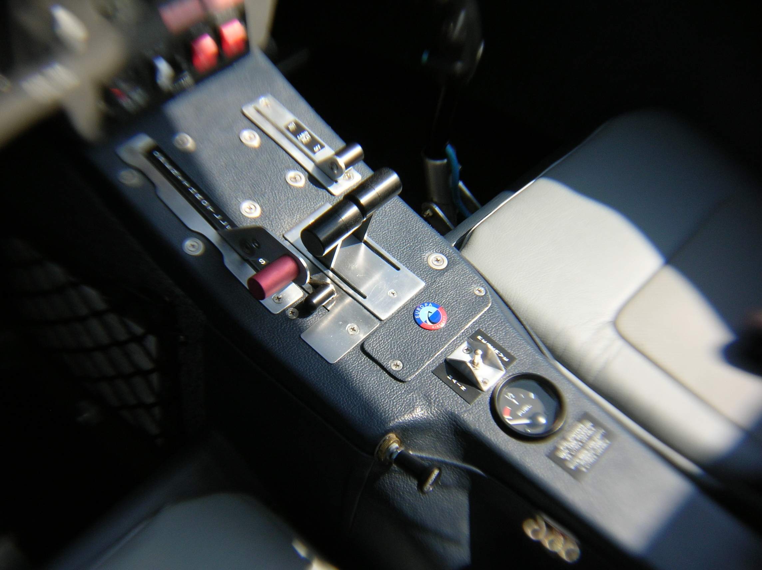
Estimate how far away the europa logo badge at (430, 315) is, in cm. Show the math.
Endpoints: (413, 315), (447, 315)
Actual size ≈ 2.7 cm
Apparent size = 447 - 413 = 34 px
Focal length ≈ 1710 px
Depth = focal length * actual size / apparent size = 1710 * 2.7 / 34 = 135.8 cm
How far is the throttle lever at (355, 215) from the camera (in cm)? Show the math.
Endpoints: (306, 248), (397, 174)
Actual size ≈ 9.3 cm
Apparent size = sqrt((397 - 306)^2 + (248 - 174)^2) = 117 px
Depth = focal length * actual size / apparent size = 1710 * 9.3 / 117 = 135.9 cm
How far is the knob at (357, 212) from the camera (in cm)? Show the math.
Endpoints: (306, 248), (397, 175)
Actual size ≈ 9.3 cm
Apparent size = sqrt((397 - 306)^2 + (248 - 175)^2) = 117 px
Depth = focal length * actual size / apparent size = 1710 * 9.3 / 117 = 135.9 cm
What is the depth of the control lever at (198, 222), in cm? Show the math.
Endpoints: (127, 141), (290, 306)
Actual size ≈ 18.5 cm
Apparent size = sqrt((290 - 127)^2 + (306 - 141)^2) = 232 px
Depth = focal length * actual size / apparent size = 1710 * 18.5 / 232 = 136.4 cm
